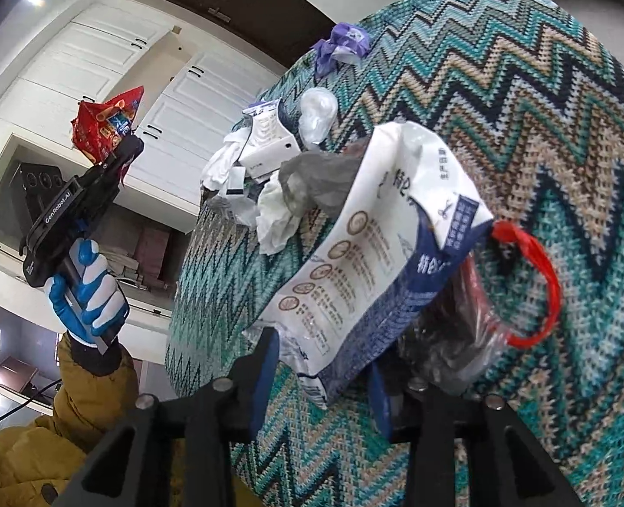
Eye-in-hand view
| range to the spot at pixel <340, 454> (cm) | 11 |
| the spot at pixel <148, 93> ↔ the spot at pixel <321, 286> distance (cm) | 249 |
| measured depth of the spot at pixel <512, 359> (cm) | 7 |
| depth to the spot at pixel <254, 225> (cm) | 27 |
